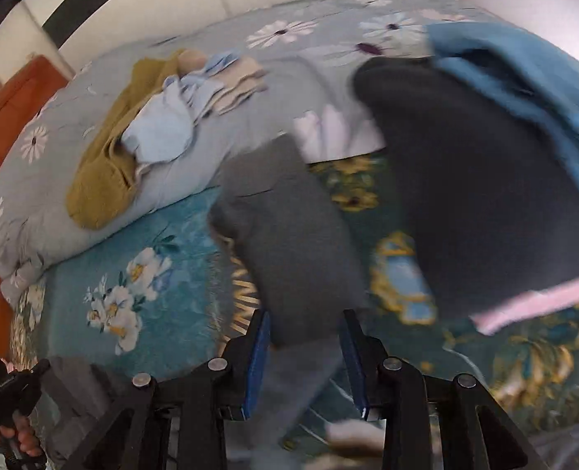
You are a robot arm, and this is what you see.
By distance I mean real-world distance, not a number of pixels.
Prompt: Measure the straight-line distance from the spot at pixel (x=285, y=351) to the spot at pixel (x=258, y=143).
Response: 0.230 meters

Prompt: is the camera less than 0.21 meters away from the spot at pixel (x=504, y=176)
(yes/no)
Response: yes

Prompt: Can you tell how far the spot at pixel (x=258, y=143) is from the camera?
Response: 0.290 meters

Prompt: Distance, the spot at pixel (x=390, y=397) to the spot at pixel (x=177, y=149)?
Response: 0.336 meters

